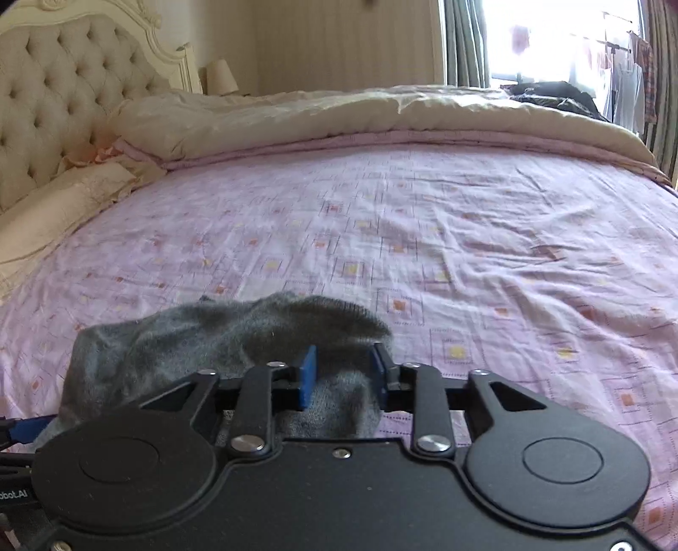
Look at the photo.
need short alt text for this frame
Wrist-camera view of a gripper facing a crumpled grey knit on a bed in a bedroom.
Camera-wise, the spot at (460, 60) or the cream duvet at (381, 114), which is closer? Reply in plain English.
The cream duvet at (381, 114), I think.
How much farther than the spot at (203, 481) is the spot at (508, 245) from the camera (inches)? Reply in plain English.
Around 10.2 in deeper.
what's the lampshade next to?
The lampshade is next to the bed's headboard.
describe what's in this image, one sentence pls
A black gripper is in front of a grey knitted garment on a bed with a patterned pink-purple sheet, with a tufted headboard on the left and a bright window with hanging clothes at the back right.
